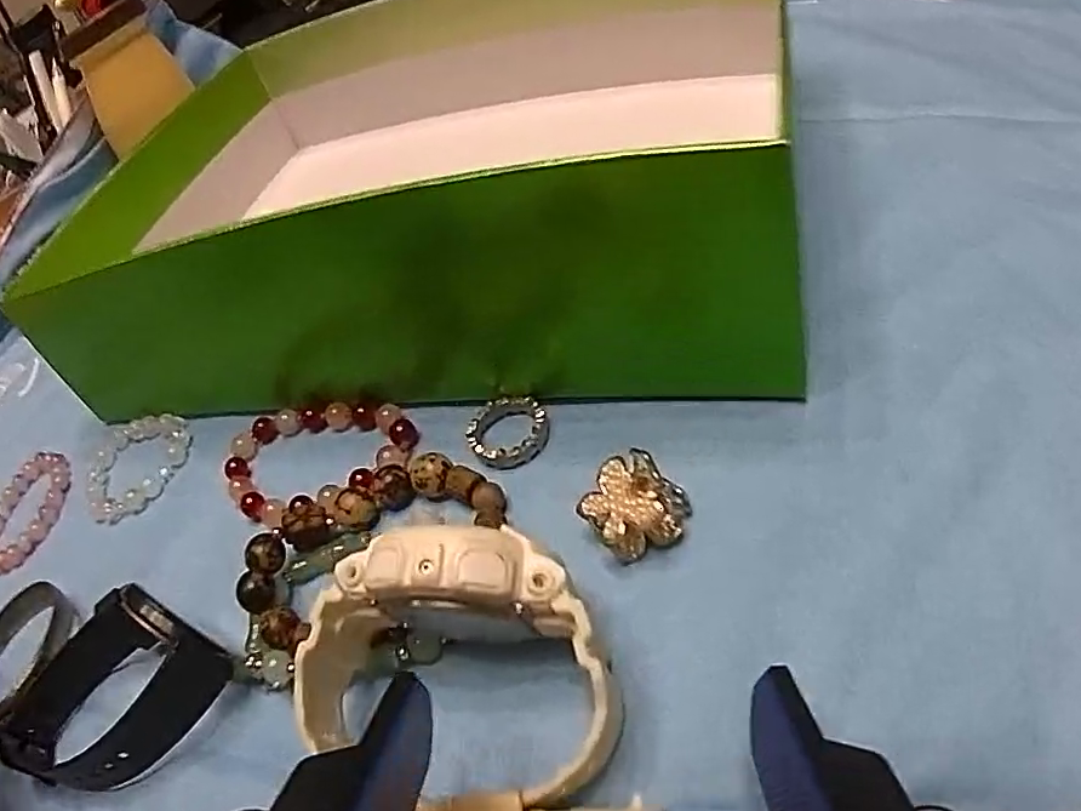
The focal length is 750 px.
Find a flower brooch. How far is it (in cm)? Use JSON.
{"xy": [634, 509], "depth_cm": 16.2}
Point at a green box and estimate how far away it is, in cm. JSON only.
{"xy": [532, 175], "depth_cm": 14.2}
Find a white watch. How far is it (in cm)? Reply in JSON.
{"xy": [452, 580], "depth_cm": 13.1}
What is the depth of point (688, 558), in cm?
16.6
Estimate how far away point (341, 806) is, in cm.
7.9
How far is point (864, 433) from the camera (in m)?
0.17
